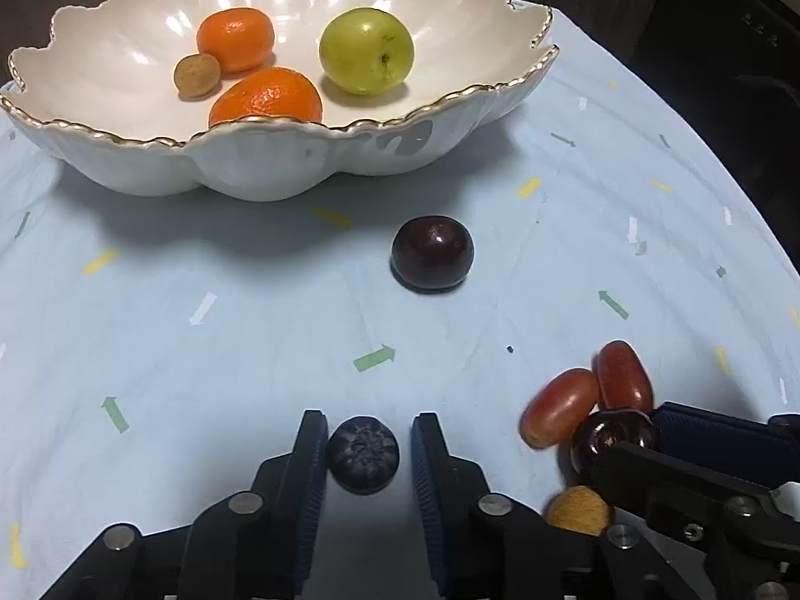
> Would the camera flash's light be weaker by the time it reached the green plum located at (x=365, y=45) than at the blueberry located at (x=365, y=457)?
yes
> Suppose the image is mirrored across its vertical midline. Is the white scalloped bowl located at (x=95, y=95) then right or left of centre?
right
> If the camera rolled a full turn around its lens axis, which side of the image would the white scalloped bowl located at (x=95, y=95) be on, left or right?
left
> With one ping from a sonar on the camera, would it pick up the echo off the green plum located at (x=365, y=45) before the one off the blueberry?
no
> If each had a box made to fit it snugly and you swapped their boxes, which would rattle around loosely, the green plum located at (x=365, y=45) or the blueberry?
the blueberry
